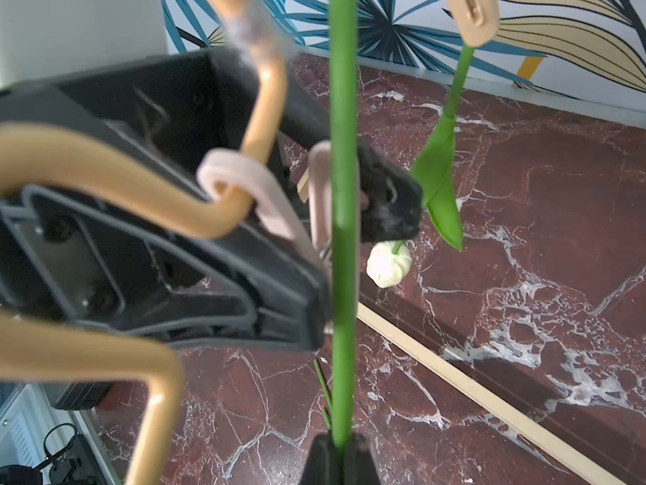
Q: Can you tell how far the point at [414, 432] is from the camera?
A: 35.4 centimeters
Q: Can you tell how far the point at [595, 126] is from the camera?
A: 39.1 centimeters
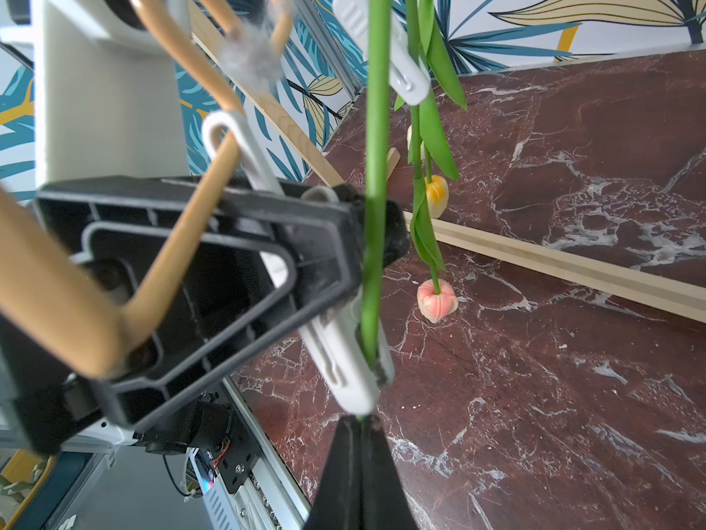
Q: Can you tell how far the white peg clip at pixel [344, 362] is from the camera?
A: 7.7 centimeters
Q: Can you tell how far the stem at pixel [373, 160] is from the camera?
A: 7.5 centimeters
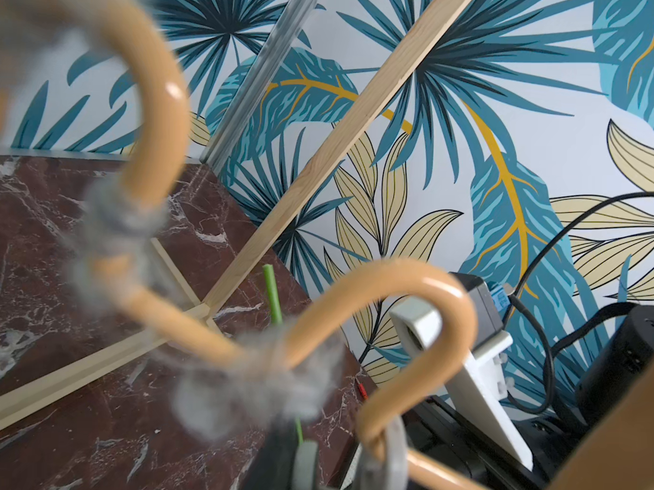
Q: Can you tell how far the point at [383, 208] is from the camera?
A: 63.3 centimeters
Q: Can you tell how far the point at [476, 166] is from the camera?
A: 54.3 centimeters
